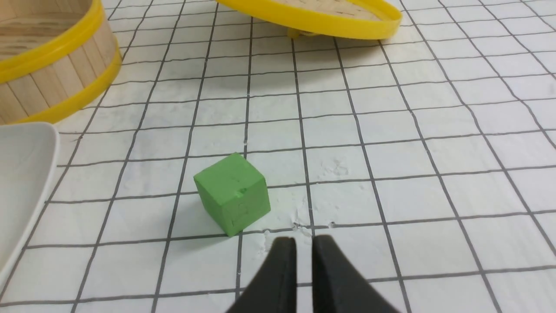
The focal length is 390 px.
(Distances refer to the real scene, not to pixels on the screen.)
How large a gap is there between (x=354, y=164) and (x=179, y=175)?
0.138 meters

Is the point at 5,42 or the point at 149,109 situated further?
the point at 5,42

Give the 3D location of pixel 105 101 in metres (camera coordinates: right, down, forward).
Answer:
(-0.180, -0.062, 0.395)

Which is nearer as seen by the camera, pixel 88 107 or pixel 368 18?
pixel 88 107

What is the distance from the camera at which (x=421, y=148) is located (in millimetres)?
315

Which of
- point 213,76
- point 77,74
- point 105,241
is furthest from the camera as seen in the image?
point 213,76

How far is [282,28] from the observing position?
486mm

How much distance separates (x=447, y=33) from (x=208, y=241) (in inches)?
14.17

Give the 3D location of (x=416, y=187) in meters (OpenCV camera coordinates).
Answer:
(0.095, 0.017, 0.286)

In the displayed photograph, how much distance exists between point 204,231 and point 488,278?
18.0cm

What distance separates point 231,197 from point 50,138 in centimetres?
17.4

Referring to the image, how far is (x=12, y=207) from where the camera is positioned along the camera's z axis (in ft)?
0.947

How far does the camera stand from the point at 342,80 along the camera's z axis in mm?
395

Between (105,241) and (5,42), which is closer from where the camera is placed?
(105,241)

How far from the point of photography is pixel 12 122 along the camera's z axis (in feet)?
1.147

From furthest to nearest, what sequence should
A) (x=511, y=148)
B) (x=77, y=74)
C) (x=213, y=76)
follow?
1. (x=213, y=76)
2. (x=77, y=74)
3. (x=511, y=148)

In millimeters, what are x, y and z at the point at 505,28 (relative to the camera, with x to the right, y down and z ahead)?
(248, -153, 448)

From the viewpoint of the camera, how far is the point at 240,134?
13.58 inches

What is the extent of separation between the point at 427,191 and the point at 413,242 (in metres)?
0.048

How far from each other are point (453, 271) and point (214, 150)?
0.201m

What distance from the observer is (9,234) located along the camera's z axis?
10.63 inches

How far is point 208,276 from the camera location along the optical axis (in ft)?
0.804

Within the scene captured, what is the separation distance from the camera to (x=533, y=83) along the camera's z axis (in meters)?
0.369
